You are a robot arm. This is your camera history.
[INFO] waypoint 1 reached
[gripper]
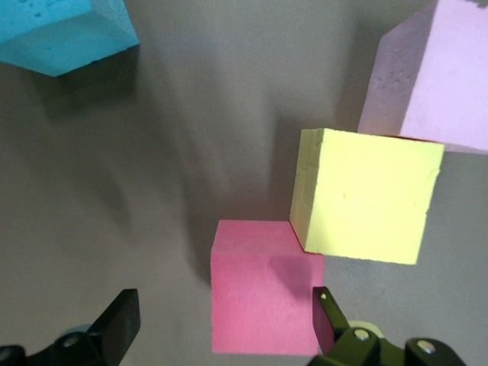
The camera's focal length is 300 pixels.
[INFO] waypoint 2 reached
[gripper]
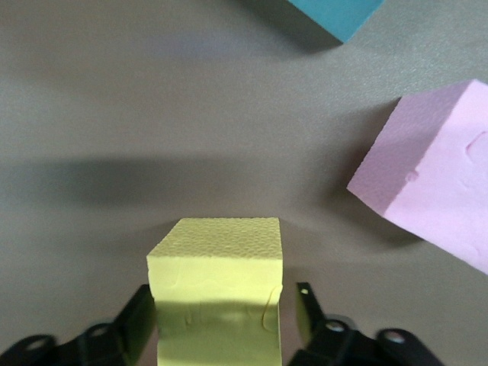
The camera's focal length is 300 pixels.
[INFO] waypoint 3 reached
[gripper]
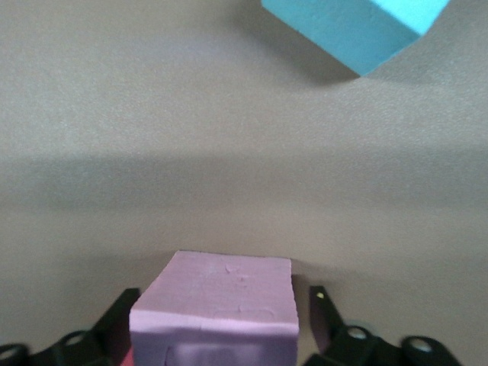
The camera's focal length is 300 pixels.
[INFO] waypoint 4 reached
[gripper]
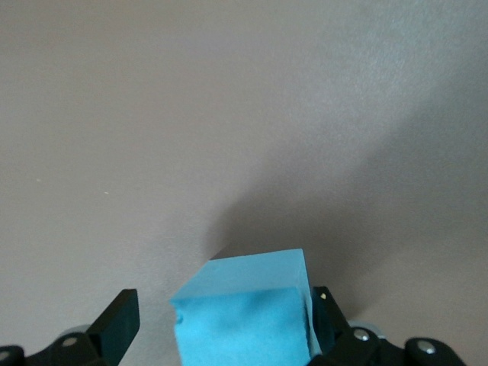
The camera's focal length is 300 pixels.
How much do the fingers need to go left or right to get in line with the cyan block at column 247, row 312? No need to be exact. 11 mm to the right
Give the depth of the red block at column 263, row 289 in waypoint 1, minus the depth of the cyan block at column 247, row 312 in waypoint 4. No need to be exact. 26 mm
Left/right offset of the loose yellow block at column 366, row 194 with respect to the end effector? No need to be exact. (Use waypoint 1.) 70 mm to the right
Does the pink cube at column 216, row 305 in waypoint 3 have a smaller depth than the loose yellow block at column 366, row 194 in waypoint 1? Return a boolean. True
